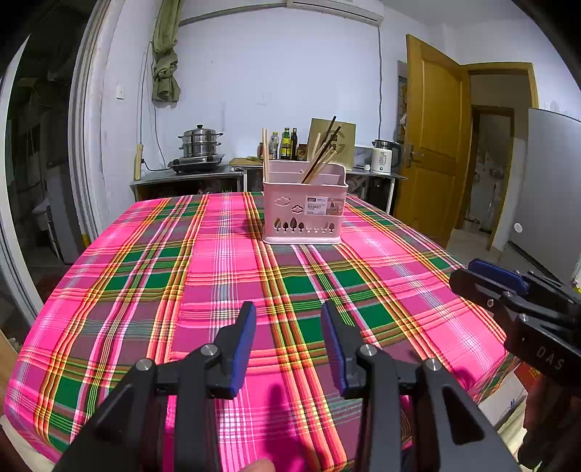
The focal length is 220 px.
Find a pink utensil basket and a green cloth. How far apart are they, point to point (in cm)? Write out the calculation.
Pink utensil basket: at (301, 214), depth ≈ 37.5 cm
Green cloth: at (166, 90), depth ≈ 114.4 cm
Gap in the image plane ≈ 142.6 cm
Depth gap = 114.4 − 37.5 = 76.9 cm
Distance = √(gap in the image plane² + depth gap²) = √(142.6² + 76.9²) = 162.0 cm
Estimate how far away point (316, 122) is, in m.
1.164
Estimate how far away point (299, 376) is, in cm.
17.2
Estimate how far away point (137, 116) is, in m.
0.980
